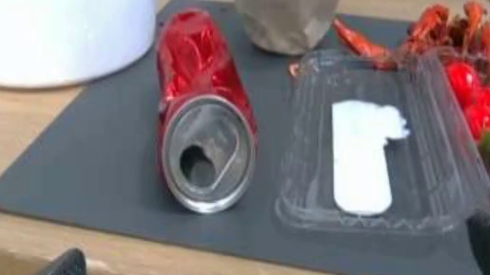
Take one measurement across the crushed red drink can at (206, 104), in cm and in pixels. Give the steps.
Physical span ~ 13.1 cm
Edge pixels: (206, 11), (208, 212)
Span in the image = sqrt((208 - 206)**2 + (212 - 11)**2) = 201 px
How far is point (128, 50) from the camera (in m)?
0.421
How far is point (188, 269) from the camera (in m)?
0.244
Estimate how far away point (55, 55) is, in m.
0.379
